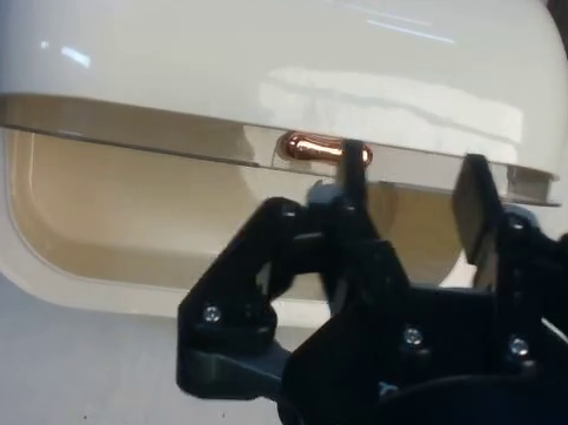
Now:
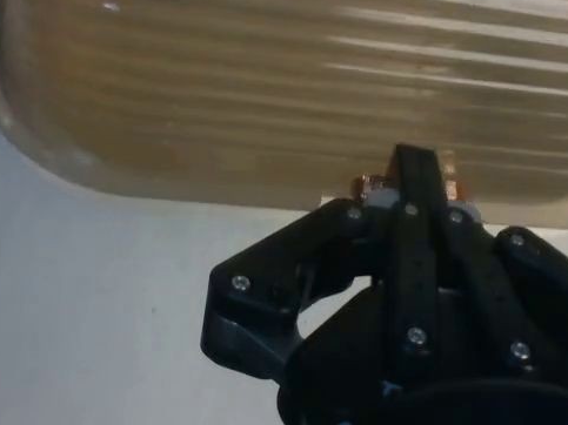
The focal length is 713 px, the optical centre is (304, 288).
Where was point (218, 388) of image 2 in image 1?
out of view
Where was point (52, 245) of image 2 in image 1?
[2, 360]
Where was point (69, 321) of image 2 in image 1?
out of view
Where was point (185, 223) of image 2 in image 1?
[120, 339]
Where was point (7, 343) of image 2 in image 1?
out of view
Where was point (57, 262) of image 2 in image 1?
[4, 374]
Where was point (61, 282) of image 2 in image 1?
[7, 392]
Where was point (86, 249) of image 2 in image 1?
[32, 362]
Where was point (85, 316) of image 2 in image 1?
[26, 424]
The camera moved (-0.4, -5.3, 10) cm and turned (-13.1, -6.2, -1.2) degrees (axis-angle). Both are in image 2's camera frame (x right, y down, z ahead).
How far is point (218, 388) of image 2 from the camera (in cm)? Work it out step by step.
Match in image 1: out of view, so can't triangulate
Depth: about 57.1 cm
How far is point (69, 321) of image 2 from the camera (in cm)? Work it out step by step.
Match in image 1: out of view, so can't triangulate
Depth: about 53.2 cm
